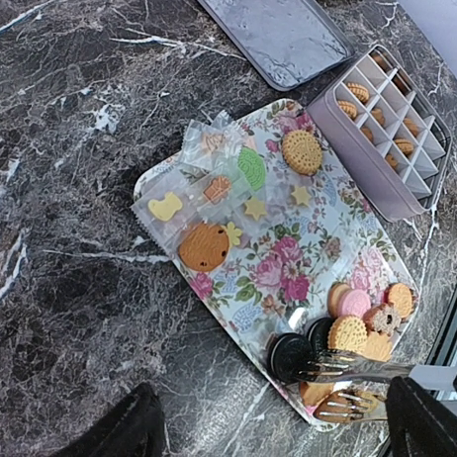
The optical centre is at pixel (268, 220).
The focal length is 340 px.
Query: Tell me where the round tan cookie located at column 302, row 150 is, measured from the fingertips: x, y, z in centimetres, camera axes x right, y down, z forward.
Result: 3.3, -12.7, 25.6
